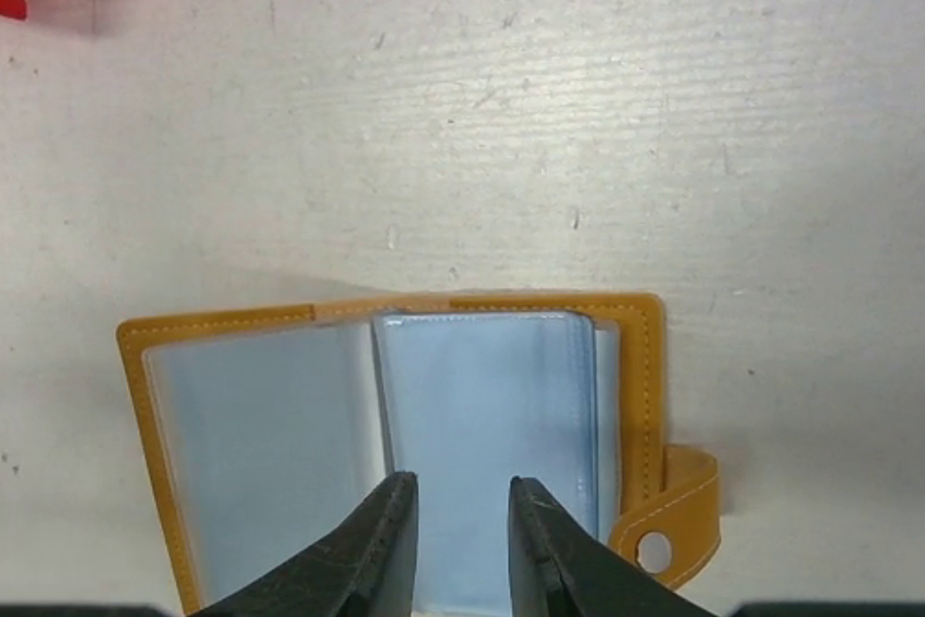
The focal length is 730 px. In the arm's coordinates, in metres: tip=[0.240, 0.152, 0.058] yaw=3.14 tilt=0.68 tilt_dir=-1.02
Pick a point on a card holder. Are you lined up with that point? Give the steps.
Card holder: pixel (689, 485)
Spot straight below the gripper: (541, 415)
Gap right in the image ≈ 0.042 m
Gap up in the image ≈ -0.010 m
Image right, in the arm's axes = (cos(yaw), sin(yaw)) = (cos(3.14), sin(3.14)) = (-1.000, 0.002)
Image up, in the arm's axes = (-sin(yaw), cos(yaw)) = (-0.002, -1.000)
Move = gap right × image right + gap up × image up = 0.042 × (-1.000, 0.002) + (-0.010) × (-0.002, -1.000) = (-0.042, 0.010) m
New position = tip + move = (0.240, 0.152) + (-0.042, 0.010) = (0.198, 0.162) m
Distance to move = √((-0.042)² + 0.010²) = 0.043 m
Lined up (within 0.02 m)? 0.043 ≥ 0.02, so no
